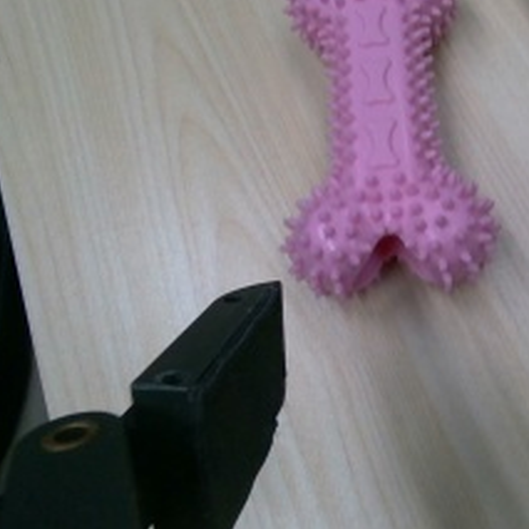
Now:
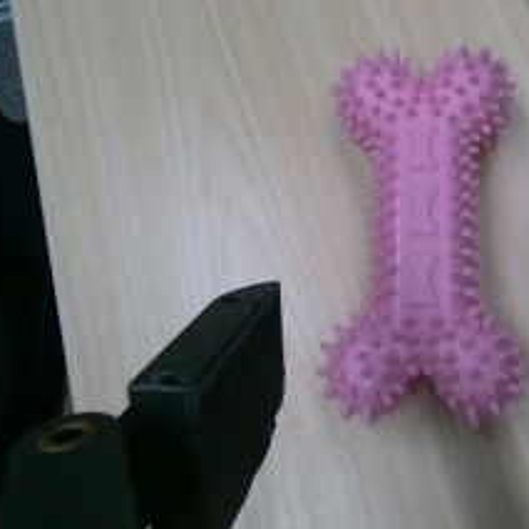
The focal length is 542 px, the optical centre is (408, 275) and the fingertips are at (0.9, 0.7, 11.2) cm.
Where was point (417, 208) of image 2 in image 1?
[372, 80]
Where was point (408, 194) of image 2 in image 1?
[362, 69]
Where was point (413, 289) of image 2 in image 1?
[373, 153]
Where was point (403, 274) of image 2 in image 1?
[362, 140]
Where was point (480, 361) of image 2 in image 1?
[446, 209]
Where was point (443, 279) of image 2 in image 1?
[402, 140]
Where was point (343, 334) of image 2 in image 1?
[306, 205]
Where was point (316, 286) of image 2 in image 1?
[280, 190]
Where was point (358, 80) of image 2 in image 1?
out of view
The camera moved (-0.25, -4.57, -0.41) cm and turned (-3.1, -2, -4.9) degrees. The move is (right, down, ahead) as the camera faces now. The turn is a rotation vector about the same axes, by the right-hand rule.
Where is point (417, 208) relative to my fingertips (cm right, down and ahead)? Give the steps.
Same point in image 1: (372, 80)
Lens distortion: small
Without the rotation = (372, 80) rotated by (3.1, 2, 4.9) degrees = (409, 45)
Shift in y = 45 - 208 = -163 px
Pixels from centre = 45 - 275 = -230 px
Depth = (focal length * move down - pixels from centre * move ahead) / shift = (542 * (-4.57) - (-230) * (-0.41)) / (-163) = (-2476.94 - 94.3) / (-163) = -2571.24 / (-163) = 15.8 cm
Right of the camera = (x - centre x) * depth / focal length = (417 - 408) * 15.8 / 542 = 0.3 cm
Down from the camera = (y - centre y) * depth / focal length = (208 - 275) * 15.8 / 542 = -2.0 cm
From the fingertips = (right, down, depth) - fingertips = (0.3, -2.0, 15.8) - (0.9, 0.7, 11.2) = (-0.6, -2.7, 4.6) cm
If I closed now, would that point be between the fingertips? no
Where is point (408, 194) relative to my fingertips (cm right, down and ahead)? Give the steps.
Same point in image 1: (362, 69)
Lens distortion: small
Without the rotation = (362, 69) rotated by (3.1, 2, 4.9) degrees = (400, 33)
Shift in y = 33 - 194 = -161 px
Pixels from centre = 33 - 275 = -242 px
Depth = (focal length * move down - pixels from centre * move ahead) / shift = (542 * (-4.57) - (-242) * (-0.41)) / (-161) = (-2476.94 - 99.22) / (-161) = -2576.16 / (-161) = 16.0 cm
Right of the camera = (x - centre x) * depth / focal length = (408 - 408) * 16.0 / 542 = 0.0 cm
Down from the camera = (y - centre y) * depth / focal length = (194 - 275) * 16.0 / 542 = -2.4 cm
From the fingertips = (right, down, depth) - fingertips = (0.0, -2.4, 16.0) - (0.9, 0.7, 11.2) = (-0.9, -3.1, 4.8) cm
If I closed now, would that point be between the fingertips? no
